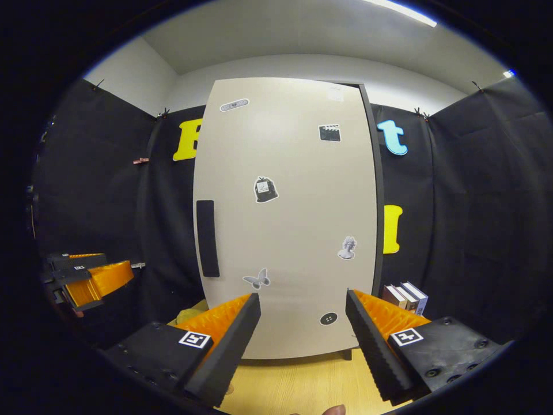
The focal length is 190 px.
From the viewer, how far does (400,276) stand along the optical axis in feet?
3.065

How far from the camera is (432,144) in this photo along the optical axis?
89.3 cm

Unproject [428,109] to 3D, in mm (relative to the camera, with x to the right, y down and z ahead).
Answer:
(1260, -997, 960)

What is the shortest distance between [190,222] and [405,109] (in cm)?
168.9

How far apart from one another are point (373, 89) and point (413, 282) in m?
1.615

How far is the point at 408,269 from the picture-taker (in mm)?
934

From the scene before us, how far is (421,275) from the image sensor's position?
93.5 cm

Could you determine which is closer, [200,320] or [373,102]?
[200,320]

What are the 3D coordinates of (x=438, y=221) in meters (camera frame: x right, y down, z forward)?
(1.062, 0.096, 0.870)

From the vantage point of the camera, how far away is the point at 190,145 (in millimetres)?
992

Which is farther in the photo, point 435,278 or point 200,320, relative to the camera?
point 435,278

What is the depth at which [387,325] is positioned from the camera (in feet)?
0.242

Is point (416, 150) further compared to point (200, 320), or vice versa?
point (416, 150)

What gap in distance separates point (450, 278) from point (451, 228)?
1.224 ft

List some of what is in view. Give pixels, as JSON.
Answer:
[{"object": "dark handle", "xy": [207, 238]}, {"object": "pale stickered cabinet door", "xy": [287, 219]}]

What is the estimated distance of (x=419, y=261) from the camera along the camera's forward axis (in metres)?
0.933

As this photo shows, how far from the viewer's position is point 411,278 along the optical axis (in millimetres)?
934

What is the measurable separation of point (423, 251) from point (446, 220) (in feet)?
0.958
